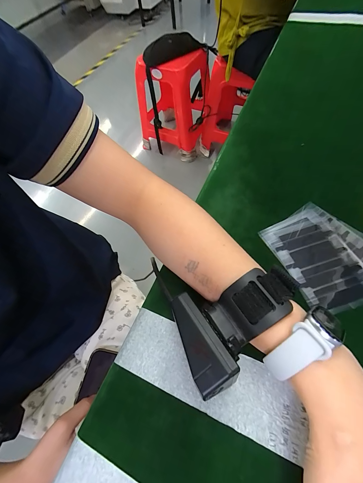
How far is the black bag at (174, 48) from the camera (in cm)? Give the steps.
Edge pixels: (146, 66), (204, 43)
Real size ≈ 27.7 cm
Apparent size = √((204 - 146)² + (66 - 43)²) = 62 px
Focal length ≈ 220 px
Depth = focal length × real size / apparent size = 220 × 27.7 / 62 = 98.3 cm
